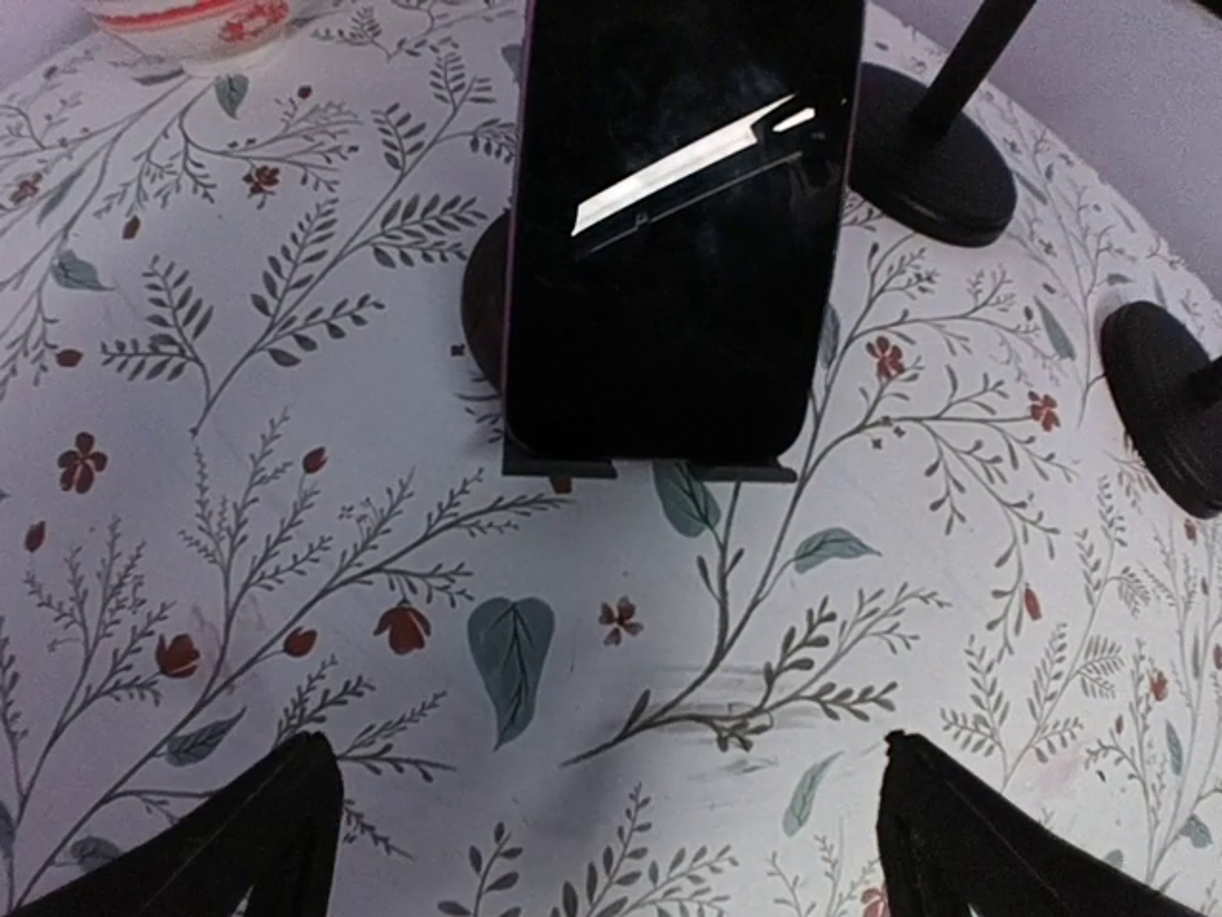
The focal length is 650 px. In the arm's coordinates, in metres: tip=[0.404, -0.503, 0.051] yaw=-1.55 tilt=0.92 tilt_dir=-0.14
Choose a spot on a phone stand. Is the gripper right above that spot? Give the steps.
Phone stand: pixel (485, 268)
Spot straight below the gripper: (567, 769)
Error right in the picture ≈ -0.027 m
Error up in the picture ≈ 0.131 m
Picture right, in the arm's axes = (cos(yaw), sin(yaw)) = (cos(-1.55), sin(-1.55)) = (0.021, -1.000)
Picture up, in the arm's axes = (-sin(yaw), cos(yaw)) = (1.000, 0.021)
Move = error right × picture right + error up × picture up = -0.027 × (0.021, -1.000) + 0.131 × (1.000, 0.021) = (0.130, 0.030) m
Goal = tip + move = (0.404, -0.503) + (0.130, 0.030) = (0.534, -0.473) m
Length of the move = √(0.130² + 0.030²) = 0.133 m
Lined up (within 0.02 m)? 0.133 ≥ 0.02, so no
